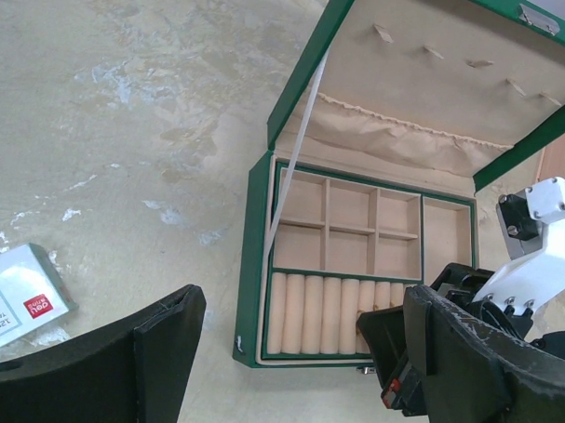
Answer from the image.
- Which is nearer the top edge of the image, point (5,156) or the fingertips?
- Point (5,156)
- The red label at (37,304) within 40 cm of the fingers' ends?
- Yes
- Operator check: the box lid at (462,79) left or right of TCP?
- Right
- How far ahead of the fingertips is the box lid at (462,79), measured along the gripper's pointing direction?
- Approx. 19.9 cm
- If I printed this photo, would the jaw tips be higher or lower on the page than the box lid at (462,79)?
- Lower
